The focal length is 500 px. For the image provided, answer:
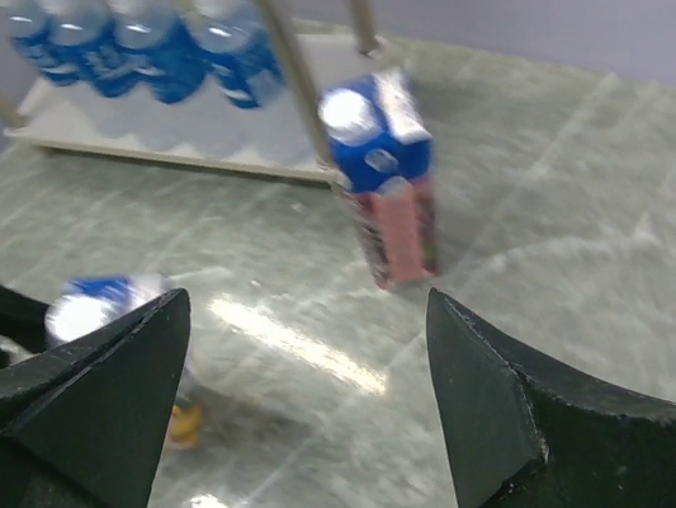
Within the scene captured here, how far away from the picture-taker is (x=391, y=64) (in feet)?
2.15

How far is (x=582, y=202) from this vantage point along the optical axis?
517 mm

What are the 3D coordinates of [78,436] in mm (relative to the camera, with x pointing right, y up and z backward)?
(-44, -31, -84)

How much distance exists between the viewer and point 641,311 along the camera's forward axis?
0.46 metres

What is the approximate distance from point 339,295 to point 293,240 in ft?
0.29

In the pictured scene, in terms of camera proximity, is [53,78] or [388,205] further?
[53,78]

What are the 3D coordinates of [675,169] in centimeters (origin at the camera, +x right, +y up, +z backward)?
(34.3, 8.6, -51.2)

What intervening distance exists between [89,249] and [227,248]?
7.69 inches

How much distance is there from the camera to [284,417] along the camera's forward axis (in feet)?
1.60

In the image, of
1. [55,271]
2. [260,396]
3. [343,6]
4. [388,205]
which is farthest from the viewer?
[343,6]

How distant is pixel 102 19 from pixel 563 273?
1.645 feet

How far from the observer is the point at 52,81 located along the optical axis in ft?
1.73

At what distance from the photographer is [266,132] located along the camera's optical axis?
492 mm

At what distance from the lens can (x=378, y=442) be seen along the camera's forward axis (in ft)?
1.51

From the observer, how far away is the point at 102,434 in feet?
0.30

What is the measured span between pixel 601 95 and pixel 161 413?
601 mm

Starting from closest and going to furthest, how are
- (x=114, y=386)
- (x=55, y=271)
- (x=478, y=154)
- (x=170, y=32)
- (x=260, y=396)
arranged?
(x=114, y=386), (x=170, y=32), (x=260, y=396), (x=478, y=154), (x=55, y=271)

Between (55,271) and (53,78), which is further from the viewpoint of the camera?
(55,271)

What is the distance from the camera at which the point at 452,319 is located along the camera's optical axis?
11.9 cm

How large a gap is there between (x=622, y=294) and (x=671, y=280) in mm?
46

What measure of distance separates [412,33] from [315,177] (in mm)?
281

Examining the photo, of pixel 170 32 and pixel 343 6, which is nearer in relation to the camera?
pixel 170 32

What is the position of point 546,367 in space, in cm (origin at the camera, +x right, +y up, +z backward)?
(3.7, -2.0, -8.9)
